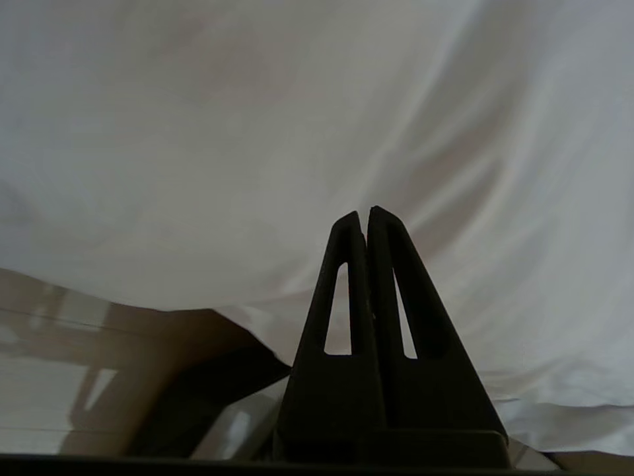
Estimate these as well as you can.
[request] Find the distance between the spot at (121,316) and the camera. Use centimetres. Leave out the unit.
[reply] 71.9
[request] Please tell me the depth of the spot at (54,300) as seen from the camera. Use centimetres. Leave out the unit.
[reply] 67.0
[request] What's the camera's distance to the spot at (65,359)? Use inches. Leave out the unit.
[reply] 27.4
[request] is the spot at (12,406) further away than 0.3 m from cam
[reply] Yes.
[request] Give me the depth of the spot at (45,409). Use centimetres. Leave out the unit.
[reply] 70.5
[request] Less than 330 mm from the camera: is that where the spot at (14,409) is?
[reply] No.
